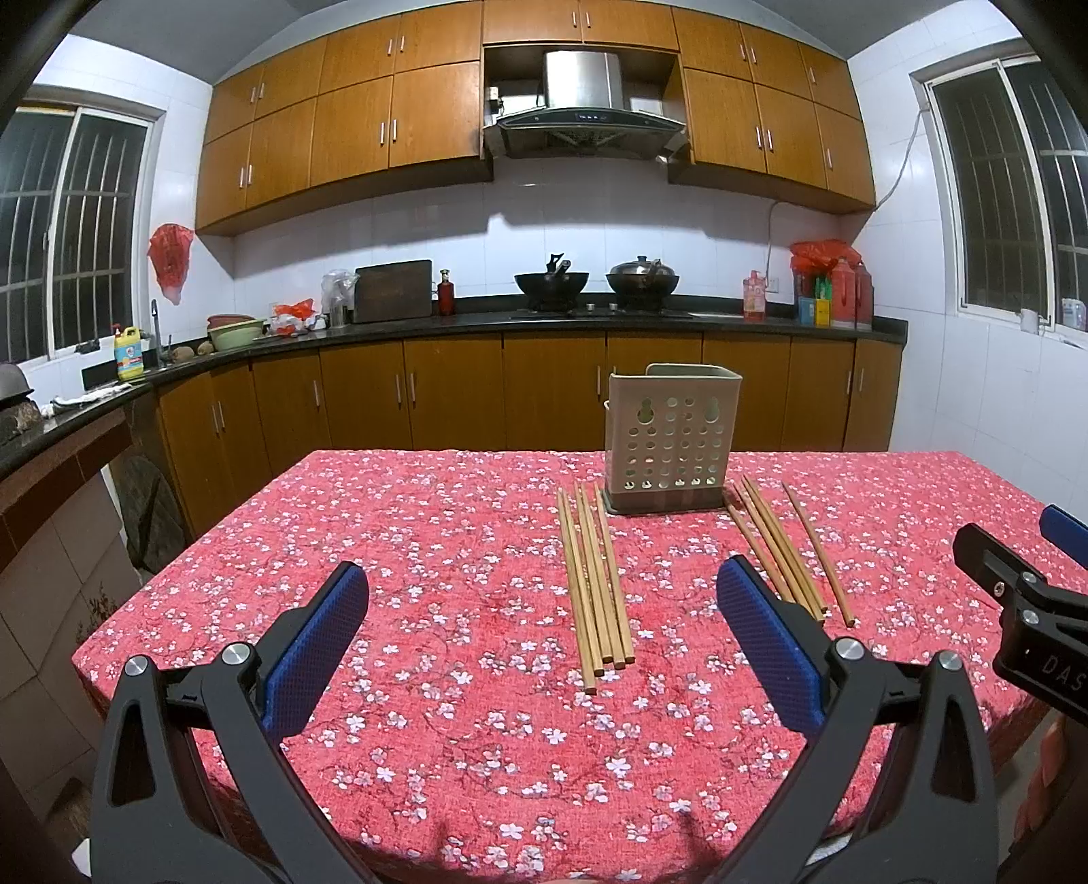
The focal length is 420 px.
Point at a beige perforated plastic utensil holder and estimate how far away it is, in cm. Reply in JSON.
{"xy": [670, 419], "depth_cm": 38.8}
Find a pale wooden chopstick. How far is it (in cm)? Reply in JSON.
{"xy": [564, 514], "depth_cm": 41.9}
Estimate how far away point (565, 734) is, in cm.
18.5
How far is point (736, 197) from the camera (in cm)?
178.5
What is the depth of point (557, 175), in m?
1.780
